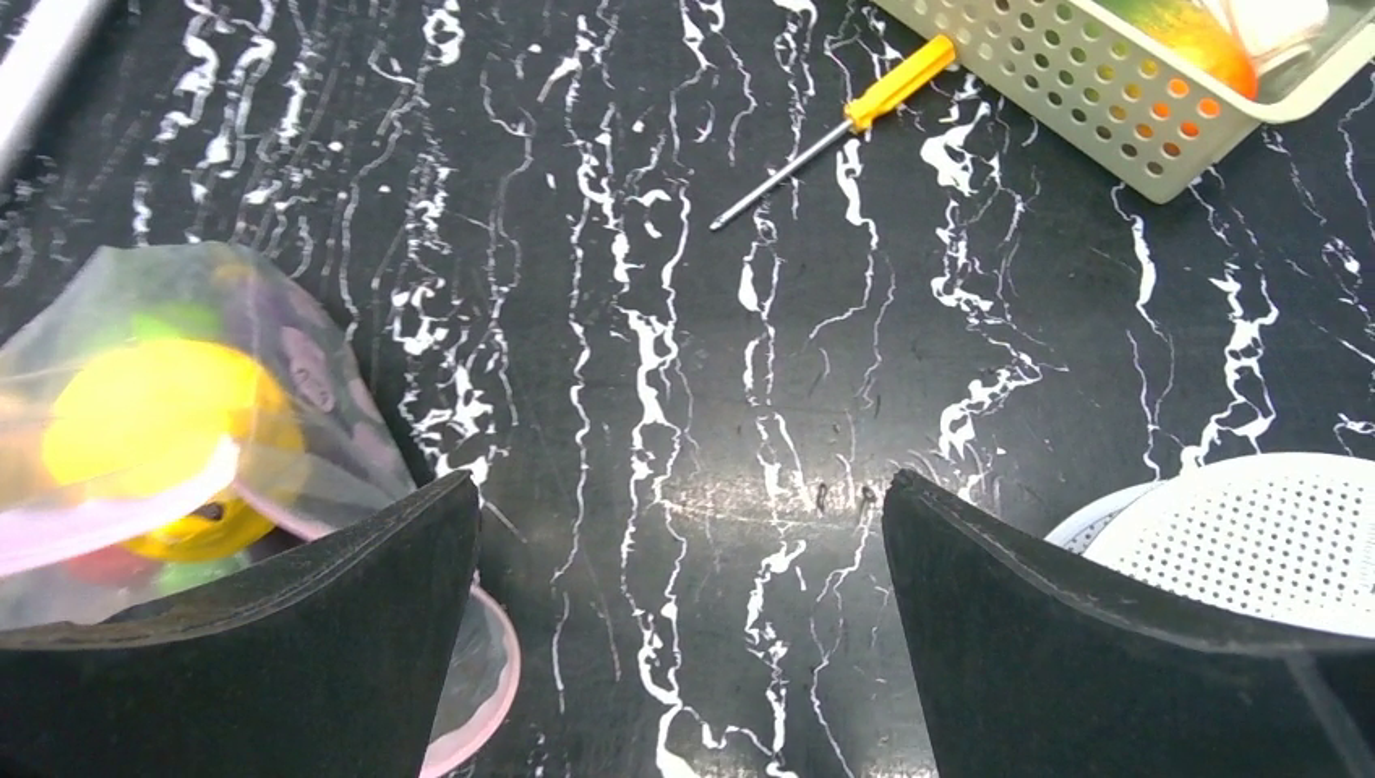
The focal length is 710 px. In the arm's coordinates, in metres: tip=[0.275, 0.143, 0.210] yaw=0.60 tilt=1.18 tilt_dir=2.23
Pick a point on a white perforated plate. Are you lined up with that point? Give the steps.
White perforated plate: pixel (1267, 537)
Going straight down, the gripper lands at: (740, 556)
Gap right in the picture ~ 0.194 m
Gap up in the picture ~ -0.003 m
Picture right, in the arm's axes = (cos(yaw), sin(yaw)) = (cos(0.60), sin(0.60)) = (0.825, 0.565)
Picture up, in the arm's axes = (-sin(yaw), cos(yaw)) = (-0.565, 0.825)
Move = gap right * picture right + gap up * picture up = 0.194 * (0.825, 0.565) + (-0.003) * (-0.565, 0.825) = (0.162, 0.107) m
New position = tip + move = (0.275, 0.143) + (0.162, 0.107) = (0.437, 0.250) m
Length of the move = sqrt(0.162**2 + 0.107**2) = 0.194 m
Lined up (within 0.02 m)? 0.194 >= 0.02, so no
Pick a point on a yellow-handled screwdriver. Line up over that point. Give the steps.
Yellow-handled screwdriver: pixel (834, 132)
Going straight down, the gripper lands at: (740, 556)
Gap right in the picture ~ 0.060 m
Gap up in the picture ~ 0.226 m
Picture right, in the arm's axes = (cos(yaw), sin(yaw)) = (cos(0.60), sin(0.60)) = (0.825, 0.565)
Picture up, in the arm's axes = (-sin(yaw), cos(yaw)) = (-0.565, 0.825)
Move = gap right * picture right + gap up * picture up = 0.060 * (0.825, 0.565) + 0.226 * (-0.565, 0.825) = (-0.078, 0.220) m
New position = tip + move = (0.275, 0.143) + (-0.078, 0.220) = (0.197, 0.363) m
Length of the move = sqrt((-0.078)**2 + 0.220**2) = 0.233 m
Lined up before the move (within 0.02 m)? 0.233 >= 0.02, so no
